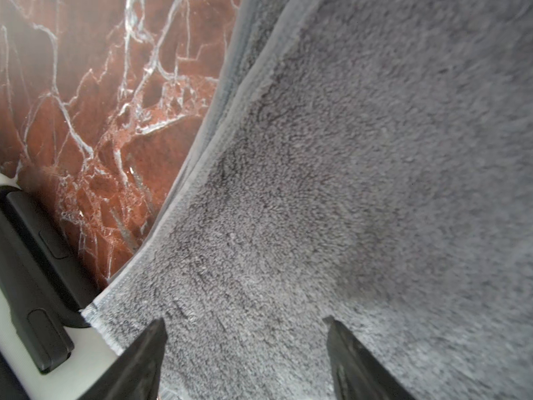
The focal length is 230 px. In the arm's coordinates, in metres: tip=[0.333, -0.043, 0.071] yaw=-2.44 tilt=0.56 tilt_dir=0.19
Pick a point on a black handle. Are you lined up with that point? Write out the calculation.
Black handle: at (34, 274)
Spot straight below the gripper: (270, 288)
Gap right in the picture ≈ -0.229 m
Gap up in the picture ≈ -0.039 m, ignoring height (the point only appears above the landing spot because of the viewpoint)
Picture right, in the arm's axes = (cos(yaw), sin(yaw)) = (cos(-2.44), sin(-2.44)) = (-0.764, -0.645)
Picture up, in the arm's axes = (-sin(yaw), cos(yaw)) = (0.645, -0.764)
Move = gap right * picture right + gap up * picture up = -0.229 * (-0.764, -0.645) + (-0.039) * (0.645, -0.764) = (0.150, 0.178) m
New position = tip + move = (0.333, -0.043) + (0.150, 0.178) = (0.483, 0.135) m
Distance to move = sqrt(0.150^2 + 0.178^2) = 0.233 m
Lined up (within 0.02 m)? 0.233 >= 0.02, so no
